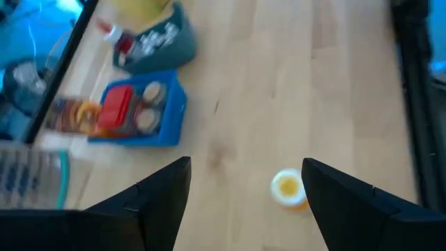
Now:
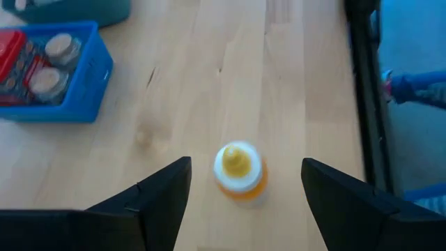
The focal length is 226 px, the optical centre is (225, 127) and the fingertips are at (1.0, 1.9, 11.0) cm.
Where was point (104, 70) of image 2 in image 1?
[182, 103]
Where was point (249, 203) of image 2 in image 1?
[303, 213]
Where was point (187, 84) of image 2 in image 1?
[246, 111]
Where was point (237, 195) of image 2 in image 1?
[291, 208]
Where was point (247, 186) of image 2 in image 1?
[298, 201]
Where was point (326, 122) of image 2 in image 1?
[373, 140]
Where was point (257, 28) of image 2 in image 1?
[303, 54]
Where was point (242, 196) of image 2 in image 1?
[294, 209]
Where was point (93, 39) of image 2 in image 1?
[173, 84]
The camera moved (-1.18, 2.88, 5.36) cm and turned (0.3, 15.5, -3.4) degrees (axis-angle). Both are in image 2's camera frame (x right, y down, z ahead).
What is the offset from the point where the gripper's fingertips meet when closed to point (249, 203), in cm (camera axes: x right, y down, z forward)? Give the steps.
Same point in image 1: (303, 213)
Lens distortion: small
With the camera's turn undone = (303, 213) rotated by (-0.3, -15.5, 3.4) degrees = (234, 212)
Disparity in x = 234 - 249 = -15 px
Pixels from centre = 234 - 225 = 9 px
Depth = (focal length * move right - pixels from centre * move ahead) / disparity = (226 * (-1.18) - 9 * 5.36) / (-15) = (-266.68 - 48.24) / (-15) = -314.92 / (-15) = 21.0 cm
Right of the camera = (x - centre x) * depth / focal length = (249 - 225) * 21.0 / 226 = 2.2 cm
Down from the camera = (y - centre y) * depth / focal length = (203 - 127) * 21.0 / 226 = 7.1 cm
From the fingertips = (right, down, depth) - fingertips = (2.2, 7.1, 21.0) - (1.0, 1.9, 11.0) = (1.2, 5.2, 10.0) cm
Would the fingertips close on that exact spot? no
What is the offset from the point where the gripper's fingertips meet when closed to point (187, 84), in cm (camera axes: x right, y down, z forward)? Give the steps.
Same point in image 1: (246, 111)
Lens distortion: small
With the camera's turn undone = (246, 111) rotated by (-0.3, -15.5, 3.4) degrees = (185, 111)
Disparity in y = 111 - 84 = 27 px
Pixels from centre = 111 - 127 = -16 px
Depth = (focal length * move down - pixels from centre * move ahead) / disparity = (226 * 2.88 - (-16) * 5.36) / 27 = (650.88 - (-85.76)) / 27 = 736.64 / 27 = 27.3 cm
Right of the camera = (x - centre x) * depth / focal length = (187 - 225) * 27.3 / 226 = -4.6 cm
Down from the camera = (y - centre y) * depth / focal length = (84 - 127) * 27.3 / 226 = -5.2 cm
From the fingertips = (right, down, depth) - fingertips = (-4.6, -5.2, 27.3) - (1.0, 1.9, 11.0) = (-5.6, -7.1, 16.3) cm
Would the fingertips close on that exact spot? no
